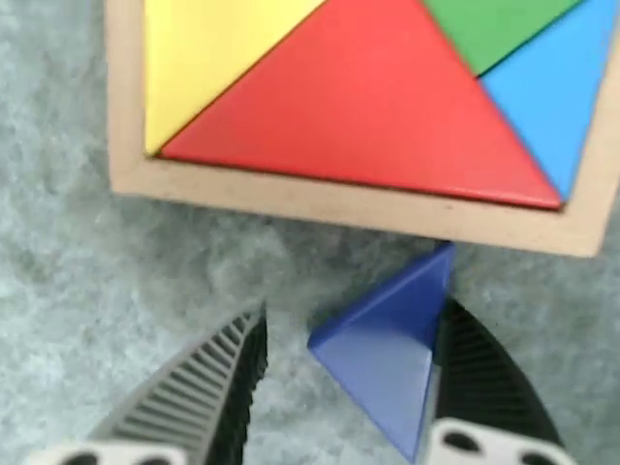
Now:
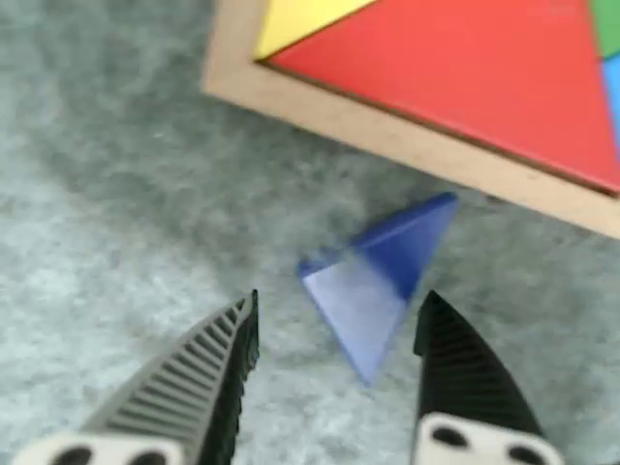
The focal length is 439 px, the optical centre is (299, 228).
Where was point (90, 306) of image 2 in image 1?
[78, 386]
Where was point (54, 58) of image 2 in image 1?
[3, 173]
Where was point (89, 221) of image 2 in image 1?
[61, 307]
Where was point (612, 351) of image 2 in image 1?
out of view
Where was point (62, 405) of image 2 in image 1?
out of view
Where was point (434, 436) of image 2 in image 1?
on the gripper
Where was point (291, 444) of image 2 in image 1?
out of view
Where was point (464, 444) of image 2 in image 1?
on the gripper
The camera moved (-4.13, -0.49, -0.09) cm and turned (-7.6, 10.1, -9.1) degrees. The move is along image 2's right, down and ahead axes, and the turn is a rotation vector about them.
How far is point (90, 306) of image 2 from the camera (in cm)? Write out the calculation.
Match in image 1: (78, 386)
Lens distortion: small
With the camera's turn undone = (78, 386) rotated by (7.6, -10.1, 9.1) degrees = (-40, 292)
Disparity in x = -40 - 90 = -130 px
Pixels from centre = -40 - 299 = -339 px
Depth = (focal length * move right - pixels from centre * move ahead) / disparity = (439 * (-4.13) - (-339) * (-0.09)) / (-130) = (-1813.07 - 30.51) / (-130) = -1843.58 / (-130) = 14.2 cm
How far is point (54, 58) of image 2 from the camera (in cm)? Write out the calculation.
Match in image 1: (3, 173)
Lens distortion: small
With the camera's turn undone = (3, 173) rotated by (7.6, -10.1, 9.1) degrees = (-120, 36)
Disparity in x = -120 - 54 = -174 px
Pixels from centre = -120 - 299 = -419 px
Depth = (focal length * move right - pixels from centre * move ahead) / disparity = (439 * (-4.13) - (-419) * (-0.09)) / (-174) = (-1813.07 - 37.71) / (-174) = -1850.78 / (-174) = 10.6 cm
